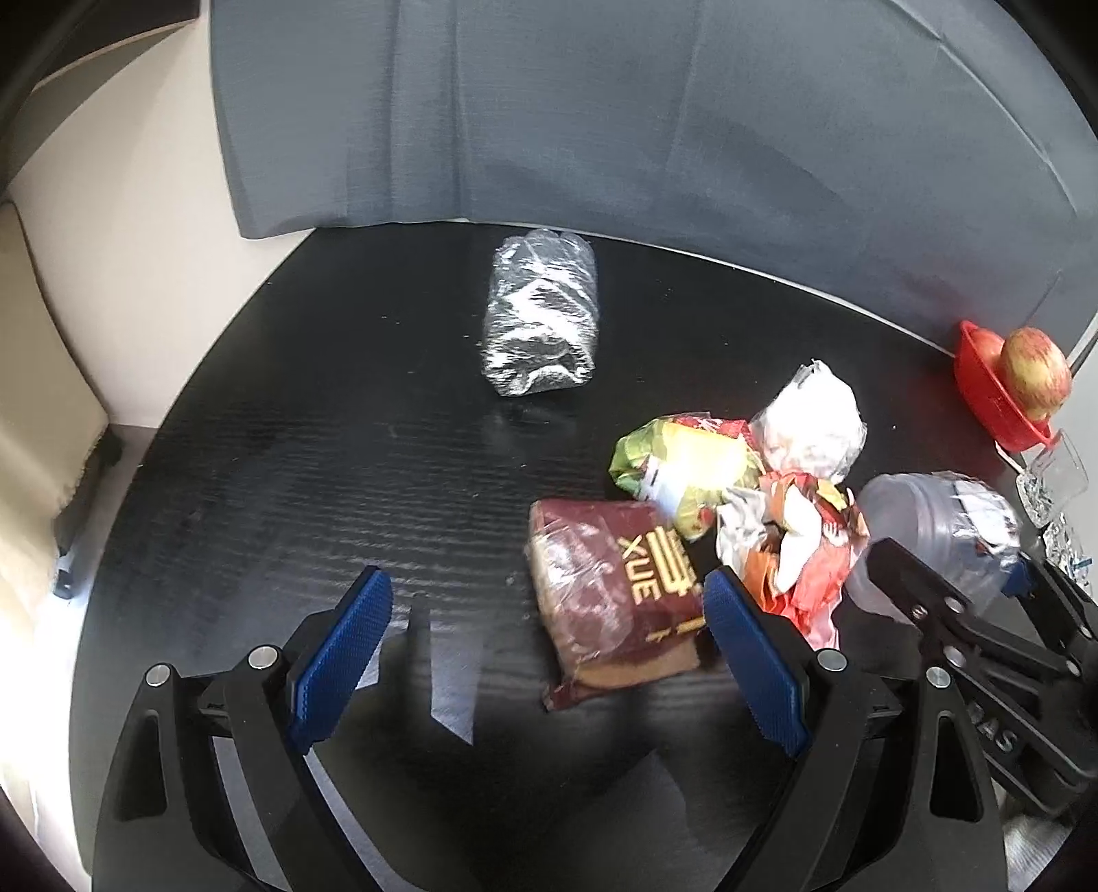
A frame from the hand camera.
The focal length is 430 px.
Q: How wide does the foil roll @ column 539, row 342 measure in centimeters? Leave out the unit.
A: 5.0
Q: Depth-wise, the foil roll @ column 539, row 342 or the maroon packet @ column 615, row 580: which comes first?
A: maroon packet
